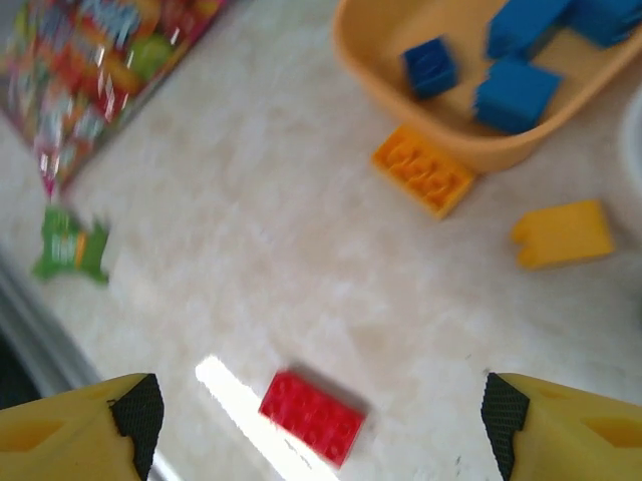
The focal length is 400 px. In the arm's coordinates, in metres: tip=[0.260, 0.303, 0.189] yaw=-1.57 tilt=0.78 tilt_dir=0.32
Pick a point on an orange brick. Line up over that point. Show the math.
Orange brick: at (424, 171)
Where the gripper would land: (402, 371)
Gap right in the picture ~ 0.025 m
Gap up in the picture ~ 0.129 m
Picture right, in the arm's axes = (cos(yaw), sin(yaw)) = (cos(-1.57), sin(-1.57)) = (0.001, -1.000)
Picture up, in the arm's axes = (-sin(yaw), cos(yaw)) = (1.000, 0.001)
Move = gap right * picture right + gap up * picture up = 0.025 * (0.001, -1.000) + 0.129 * (1.000, 0.001) = (0.129, -0.025) m
Goal = tip + move = (0.260, 0.303) + (0.129, -0.025) = (0.389, 0.278) m
Distance to move = sqrt(0.129**2 + (-0.025)**2) = 0.131 m
Lined up to begin with (within 0.02 m)? 0.131 >= 0.02, so no
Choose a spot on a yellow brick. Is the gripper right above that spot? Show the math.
Yellow brick: at (562, 233)
Where the gripper would land: (402, 371)
Gap right in the picture ~ 0.097 m
Gap up in the picture ~ 0.075 m
Picture right, in the arm's axes = (cos(yaw), sin(yaw)) = (cos(-1.57), sin(-1.57)) = (0.001, -1.000)
Picture up, in the arm's axes = (-sin(yaw), cos(yaw)) = (1.000, 0.001)
Move = gap right * picture right + gap up * picture up = 0.097 * (0.001, -1.000) + 0.075 * (1.000, 0.001) = (0.075, -0.097) m
Goal = tip + move = (0.260, 0.303) + (0.075, -0.097) = (0.335, 0.206) m
Distance to move = sqrt(0.075**2 + (-0.097)**2) = 0.123 m
Lined up (within 0.02 m)? 0.123 >= 0.02, so no
